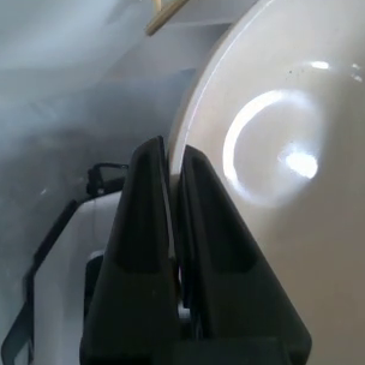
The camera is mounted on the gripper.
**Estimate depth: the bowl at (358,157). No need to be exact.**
182 mm

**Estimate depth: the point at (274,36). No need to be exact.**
142 mm

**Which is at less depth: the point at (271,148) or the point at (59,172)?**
the point at (271,148)

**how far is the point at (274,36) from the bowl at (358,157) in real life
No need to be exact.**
73 mm

